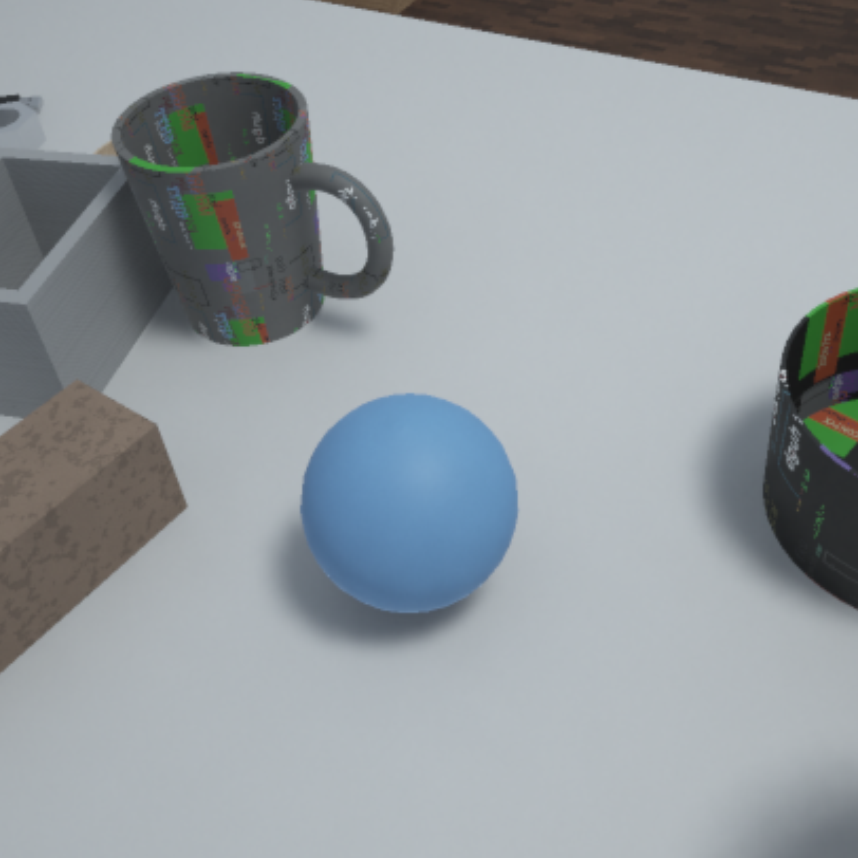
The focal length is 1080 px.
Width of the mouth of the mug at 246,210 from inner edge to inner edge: 2.6 inches
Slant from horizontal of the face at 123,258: 90°
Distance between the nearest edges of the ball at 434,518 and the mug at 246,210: 3.1 inches
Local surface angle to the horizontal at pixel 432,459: 25°
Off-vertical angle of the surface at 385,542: 29°
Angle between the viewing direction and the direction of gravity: 44°
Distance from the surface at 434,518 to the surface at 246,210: 6.1 inches
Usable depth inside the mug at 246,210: 3.3 inches
